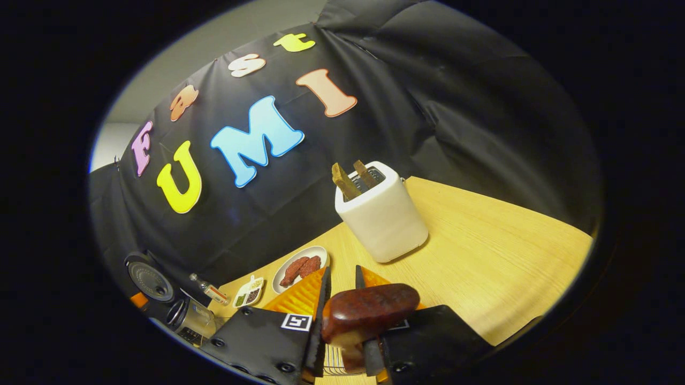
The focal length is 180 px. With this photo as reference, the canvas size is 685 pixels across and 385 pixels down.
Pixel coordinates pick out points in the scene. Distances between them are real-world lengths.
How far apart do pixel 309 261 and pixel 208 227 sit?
555 mm

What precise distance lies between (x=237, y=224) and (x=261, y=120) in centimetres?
50.8

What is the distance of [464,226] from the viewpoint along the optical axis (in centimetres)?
26.3

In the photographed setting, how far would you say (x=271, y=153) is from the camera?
61.1cm

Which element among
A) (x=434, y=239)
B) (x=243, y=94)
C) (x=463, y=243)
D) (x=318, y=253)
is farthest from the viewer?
(x=243, y=94)

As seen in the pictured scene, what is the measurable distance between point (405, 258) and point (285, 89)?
0.831 meters

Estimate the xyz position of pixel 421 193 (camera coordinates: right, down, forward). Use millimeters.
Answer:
(238, -11, 491)

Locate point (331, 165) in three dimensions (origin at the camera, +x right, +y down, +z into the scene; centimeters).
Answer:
(-5.3, -13.9, 66.7)

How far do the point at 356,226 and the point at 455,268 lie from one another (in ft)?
0.596

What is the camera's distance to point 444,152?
2.194 feet

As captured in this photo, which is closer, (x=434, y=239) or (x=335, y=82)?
(x=434, y=239)

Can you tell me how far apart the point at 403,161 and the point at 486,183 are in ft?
1.317

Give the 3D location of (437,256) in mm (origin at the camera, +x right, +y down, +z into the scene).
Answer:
(158, 118, 246)

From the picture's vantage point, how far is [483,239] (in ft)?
0.678

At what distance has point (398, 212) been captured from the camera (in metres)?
0.266

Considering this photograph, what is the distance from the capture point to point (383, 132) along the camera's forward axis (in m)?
0.702

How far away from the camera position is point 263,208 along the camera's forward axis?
0.635m

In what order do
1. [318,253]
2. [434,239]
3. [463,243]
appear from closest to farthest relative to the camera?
[463,243] < [434,239] < [318,253]

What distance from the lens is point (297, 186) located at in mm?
651

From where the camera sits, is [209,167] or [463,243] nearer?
[463,243]

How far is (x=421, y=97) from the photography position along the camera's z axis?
1.957ft

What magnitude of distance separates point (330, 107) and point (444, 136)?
1.674 ft

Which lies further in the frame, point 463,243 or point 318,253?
point 318,253
